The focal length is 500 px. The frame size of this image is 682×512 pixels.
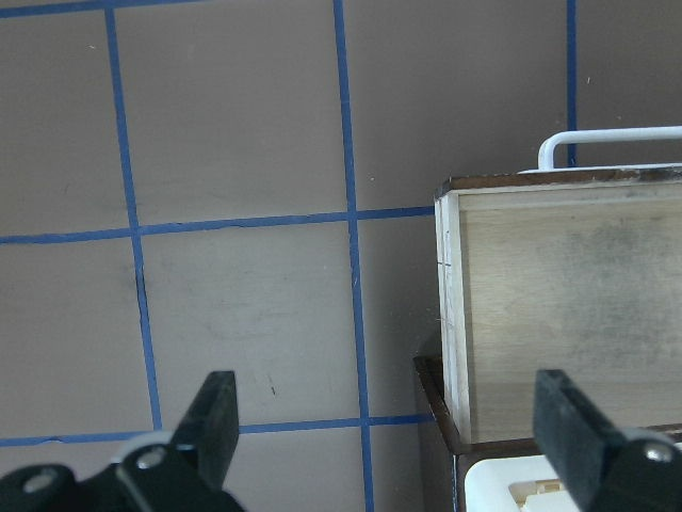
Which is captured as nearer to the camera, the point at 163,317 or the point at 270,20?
the point at 270,20

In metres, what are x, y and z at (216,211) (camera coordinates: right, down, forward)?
(-0.145, -0.047, 0.544)

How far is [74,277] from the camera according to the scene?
553 mm

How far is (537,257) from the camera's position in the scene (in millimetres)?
433

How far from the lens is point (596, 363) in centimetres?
43.2

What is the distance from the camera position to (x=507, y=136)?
0.534 m

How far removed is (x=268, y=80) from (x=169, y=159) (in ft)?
0.443

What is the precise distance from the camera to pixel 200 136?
53.4 cm

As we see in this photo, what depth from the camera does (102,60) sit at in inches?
20.68

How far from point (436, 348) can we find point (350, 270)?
131mm

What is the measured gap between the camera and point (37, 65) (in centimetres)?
52.6

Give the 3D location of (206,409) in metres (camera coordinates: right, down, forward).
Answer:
(-0.035, 0.037, 0.120)

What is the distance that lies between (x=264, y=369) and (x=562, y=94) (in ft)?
1.449

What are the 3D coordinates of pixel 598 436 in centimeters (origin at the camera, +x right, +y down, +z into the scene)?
(5.3, 3.9, 10.6)

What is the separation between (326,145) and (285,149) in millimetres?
45

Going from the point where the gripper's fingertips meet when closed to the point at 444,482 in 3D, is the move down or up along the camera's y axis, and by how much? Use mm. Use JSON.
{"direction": "down", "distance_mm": 146}

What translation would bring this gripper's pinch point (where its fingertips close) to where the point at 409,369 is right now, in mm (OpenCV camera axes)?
(57, 91, 405)

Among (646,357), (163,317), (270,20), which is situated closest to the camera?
(646,357)

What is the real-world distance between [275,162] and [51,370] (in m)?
0.348

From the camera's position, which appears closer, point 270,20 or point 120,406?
point 270,20

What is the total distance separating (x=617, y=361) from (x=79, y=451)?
58.2cm

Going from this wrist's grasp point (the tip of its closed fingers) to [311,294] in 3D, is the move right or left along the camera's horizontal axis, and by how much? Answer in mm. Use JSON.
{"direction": "left", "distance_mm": 54}

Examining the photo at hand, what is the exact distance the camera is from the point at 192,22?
52.1 centimetres

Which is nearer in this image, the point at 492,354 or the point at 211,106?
the point at 492,354

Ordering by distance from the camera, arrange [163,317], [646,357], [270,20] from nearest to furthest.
1. [646,357]
2. [270,20]
3. [163,317]

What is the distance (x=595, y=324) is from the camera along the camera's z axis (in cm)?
43.2

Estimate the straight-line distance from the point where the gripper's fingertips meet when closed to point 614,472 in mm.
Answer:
77
